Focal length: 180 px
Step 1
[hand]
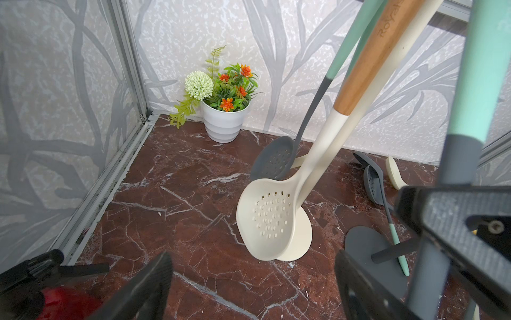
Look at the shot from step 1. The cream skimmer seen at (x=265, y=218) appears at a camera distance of 10.8 inches.
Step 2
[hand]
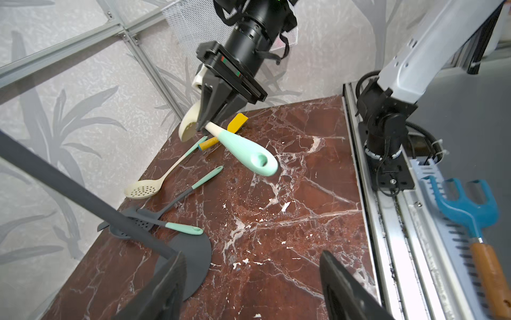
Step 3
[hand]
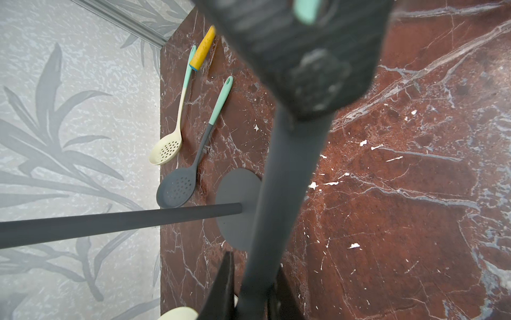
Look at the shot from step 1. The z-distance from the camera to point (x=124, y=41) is 16.0 inches.
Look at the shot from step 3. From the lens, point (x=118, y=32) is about 23.0 inches away.
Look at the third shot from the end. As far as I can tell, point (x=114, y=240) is 12.4 inches from the camera.
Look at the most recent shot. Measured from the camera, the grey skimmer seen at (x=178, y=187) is 17.4 inches away.
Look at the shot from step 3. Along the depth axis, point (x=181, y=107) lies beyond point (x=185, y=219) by 9.7 inches.
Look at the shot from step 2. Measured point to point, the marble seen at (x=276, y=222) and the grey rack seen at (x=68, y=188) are 13.3 inches apart.
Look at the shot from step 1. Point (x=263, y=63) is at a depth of 18.6 inches.
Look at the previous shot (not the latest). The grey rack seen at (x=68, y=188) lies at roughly 8.9 inches from the camera.
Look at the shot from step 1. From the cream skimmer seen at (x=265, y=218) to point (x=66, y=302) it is 9.6 inches.
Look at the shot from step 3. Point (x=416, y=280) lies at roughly 7.2 inches from the camera.
